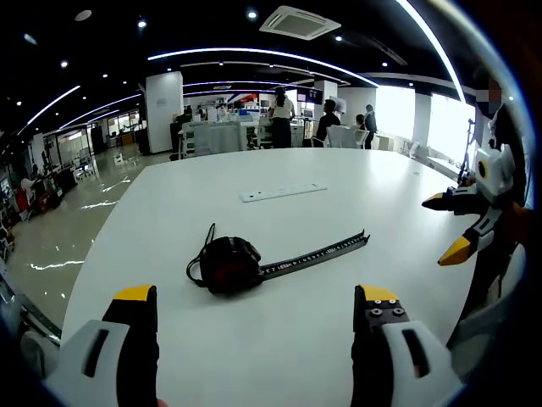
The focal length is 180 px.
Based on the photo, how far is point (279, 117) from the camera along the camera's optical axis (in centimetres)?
281.3

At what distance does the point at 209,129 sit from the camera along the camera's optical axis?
1511 mm

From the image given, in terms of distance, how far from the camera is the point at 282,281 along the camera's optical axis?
273 mm

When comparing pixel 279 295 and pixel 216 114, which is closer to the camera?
pixel 279 295

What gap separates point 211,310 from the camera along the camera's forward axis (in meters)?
0.220

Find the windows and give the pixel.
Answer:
(440,127)

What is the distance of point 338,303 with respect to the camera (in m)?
0.228

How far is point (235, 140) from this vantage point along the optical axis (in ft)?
5.208

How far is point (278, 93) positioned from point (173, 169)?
2707 millimetres

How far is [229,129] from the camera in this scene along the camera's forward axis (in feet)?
5.084

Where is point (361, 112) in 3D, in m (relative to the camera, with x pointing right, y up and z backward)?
(3.462, 3.339, -4.957)

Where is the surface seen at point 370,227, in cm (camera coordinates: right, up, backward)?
(27.1, -5.2, -39.0)

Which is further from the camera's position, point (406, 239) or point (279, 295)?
point (406, 239)

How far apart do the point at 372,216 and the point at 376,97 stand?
654.7 centimetres

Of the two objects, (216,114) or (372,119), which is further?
(216,114)

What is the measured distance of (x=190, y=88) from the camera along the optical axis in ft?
16.587

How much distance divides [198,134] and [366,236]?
1612 mm

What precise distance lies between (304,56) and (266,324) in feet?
16.432
